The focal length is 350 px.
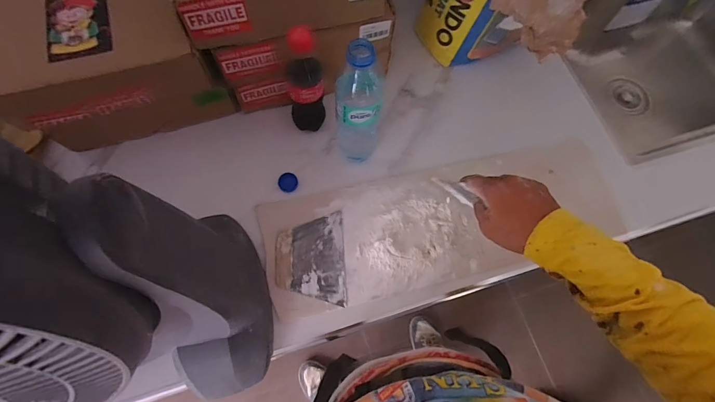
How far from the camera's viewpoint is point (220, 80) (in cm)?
53.8

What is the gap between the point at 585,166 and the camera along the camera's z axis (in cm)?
60.8

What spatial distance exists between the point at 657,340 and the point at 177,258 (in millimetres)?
394

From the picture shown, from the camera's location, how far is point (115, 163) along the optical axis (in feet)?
1.950

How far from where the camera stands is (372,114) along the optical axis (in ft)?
1.492

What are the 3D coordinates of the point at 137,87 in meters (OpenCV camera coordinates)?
(-0.325, -0.168, 0.516)

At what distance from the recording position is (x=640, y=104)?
36.75 inches

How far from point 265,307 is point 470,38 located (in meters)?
0.554

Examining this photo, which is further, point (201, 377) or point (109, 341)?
point (201, 377)

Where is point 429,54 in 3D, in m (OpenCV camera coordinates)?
(0.141, -0.287, 0.682)

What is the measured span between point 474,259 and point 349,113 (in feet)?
0.982

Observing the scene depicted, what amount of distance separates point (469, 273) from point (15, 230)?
51.3 centimetres

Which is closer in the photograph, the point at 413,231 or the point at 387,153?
the point at 413,231

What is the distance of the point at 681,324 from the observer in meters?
0.282

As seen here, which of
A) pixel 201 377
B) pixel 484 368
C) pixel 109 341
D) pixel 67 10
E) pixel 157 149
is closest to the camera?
pixel 109 341

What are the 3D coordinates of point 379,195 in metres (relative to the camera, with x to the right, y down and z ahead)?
(0.035, -0.010, 0.573)

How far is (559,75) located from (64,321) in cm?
76.9

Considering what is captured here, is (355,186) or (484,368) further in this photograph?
(355,186)

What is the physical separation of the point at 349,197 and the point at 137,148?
39.5cm

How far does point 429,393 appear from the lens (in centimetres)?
27.7

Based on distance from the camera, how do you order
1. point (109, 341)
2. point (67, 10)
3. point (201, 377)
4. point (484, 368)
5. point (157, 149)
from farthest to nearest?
1. point (157, 149)
2. point (67, 10)
3. point (201, 377)
4. point (484, 368)
5. point (109, 341)

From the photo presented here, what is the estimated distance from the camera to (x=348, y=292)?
1.699 feet

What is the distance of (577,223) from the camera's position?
34.2cm
